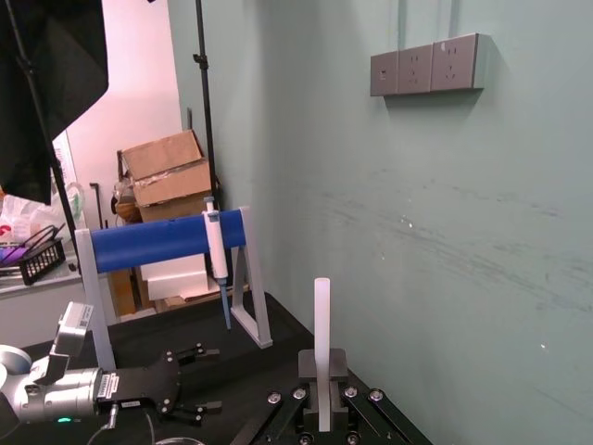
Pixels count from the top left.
In terms of distance to the camera, between point 105,146 and point 57,215 the larger belongs to point 105,146.
Point 289,116 appears at a camera distance of 1.25 m.
Measured from the camera, point 146,123 is 2.51 m away.
Point 295,184 sits 1.30 m from the camera.
A straight line from point 289,116 to point 295,184 would be 0.23 m long.
From the viewpoint of this photo, point 434,178 is 0.77 m away.
From the lens, point 461,147 is about 0.70 m away.
